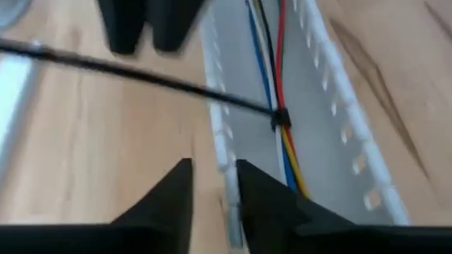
Query: Ignoring left-right and up-down, how far ahead of the fingers along the gripper's axis is the white slotted plastic duct seen at (331, 132)?
A: 1 inch
B: 3 inches
C: 5 inches
D: 2 inches
Result: A
Query: Does the white slotted plastic duct seen at (331, 132) appear on the left or right relative to the tool tip?
A: left
B: right
Result: B
